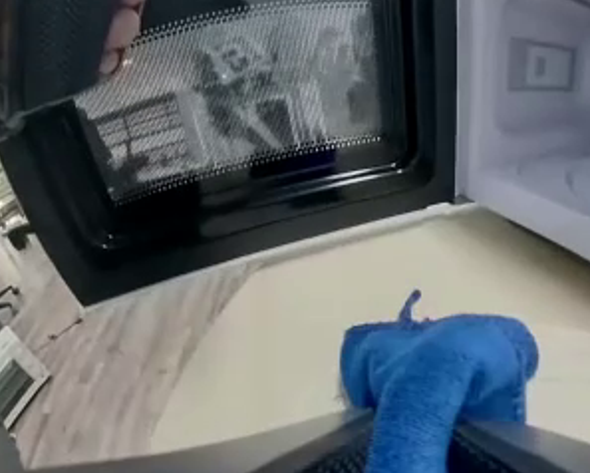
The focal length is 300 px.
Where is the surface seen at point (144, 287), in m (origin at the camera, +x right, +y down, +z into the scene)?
(-0.128, 0.040, 0.258)

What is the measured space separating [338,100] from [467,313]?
0.179 metres

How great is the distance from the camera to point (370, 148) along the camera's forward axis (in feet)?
0.771

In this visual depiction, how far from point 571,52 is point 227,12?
351 millimetres

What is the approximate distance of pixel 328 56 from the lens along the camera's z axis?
20.6cm

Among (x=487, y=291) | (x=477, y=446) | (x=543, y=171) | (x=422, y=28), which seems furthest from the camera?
(x=543, y=171)

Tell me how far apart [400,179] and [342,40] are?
11.7cm

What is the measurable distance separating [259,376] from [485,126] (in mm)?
254

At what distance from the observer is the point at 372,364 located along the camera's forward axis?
10.8 cm

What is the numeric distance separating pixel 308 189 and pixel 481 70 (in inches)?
6.60

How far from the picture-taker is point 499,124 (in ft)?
0.717

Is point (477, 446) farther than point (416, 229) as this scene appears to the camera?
No

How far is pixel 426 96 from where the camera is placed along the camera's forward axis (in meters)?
0.211

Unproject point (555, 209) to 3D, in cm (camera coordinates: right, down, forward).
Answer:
(18.0, -2.4, 15.9)

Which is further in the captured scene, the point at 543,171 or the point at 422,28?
the point at 543,171

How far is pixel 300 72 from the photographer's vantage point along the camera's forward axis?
0.690 feet

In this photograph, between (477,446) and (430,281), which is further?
(430,281)

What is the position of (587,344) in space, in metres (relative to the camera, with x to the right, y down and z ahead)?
(0.155, 0.060, 0.105)

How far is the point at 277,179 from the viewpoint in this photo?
0.786 ft

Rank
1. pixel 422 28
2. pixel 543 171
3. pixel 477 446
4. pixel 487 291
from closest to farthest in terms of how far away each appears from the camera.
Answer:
pixel 477 446 < pixel 487 291 < pixel 422 28 < pixel 543 171

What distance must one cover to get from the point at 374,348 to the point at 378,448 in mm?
40

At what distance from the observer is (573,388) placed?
0.092 metres

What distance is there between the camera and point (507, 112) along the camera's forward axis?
0.225 meters
